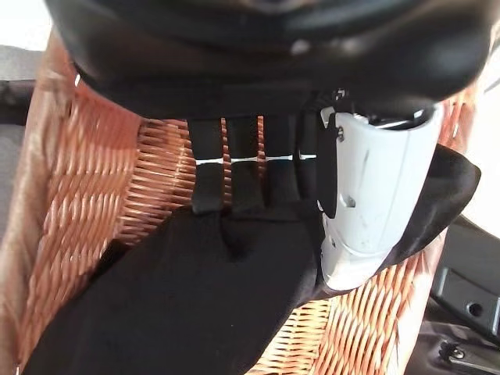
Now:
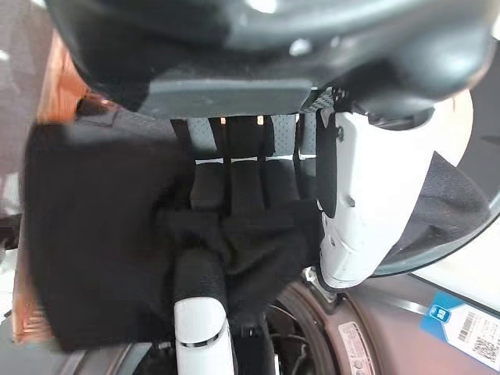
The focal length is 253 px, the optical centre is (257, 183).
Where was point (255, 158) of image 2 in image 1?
moved
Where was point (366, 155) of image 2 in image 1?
moved
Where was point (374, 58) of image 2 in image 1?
on the gripper
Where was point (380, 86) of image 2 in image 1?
on the gripper
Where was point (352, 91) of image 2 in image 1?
on the gripper
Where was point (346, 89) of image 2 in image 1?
on the gripper
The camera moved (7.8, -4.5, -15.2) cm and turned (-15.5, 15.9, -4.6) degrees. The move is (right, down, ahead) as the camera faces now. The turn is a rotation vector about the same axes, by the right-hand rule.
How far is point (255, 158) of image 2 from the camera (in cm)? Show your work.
In image 1: it moved, so can't triangulate
Estimated depth ≈ 8.2 cm
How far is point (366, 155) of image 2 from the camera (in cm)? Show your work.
In image 1: it moved, so can't triangulate
Estimated depth ≈ 4.5 cm
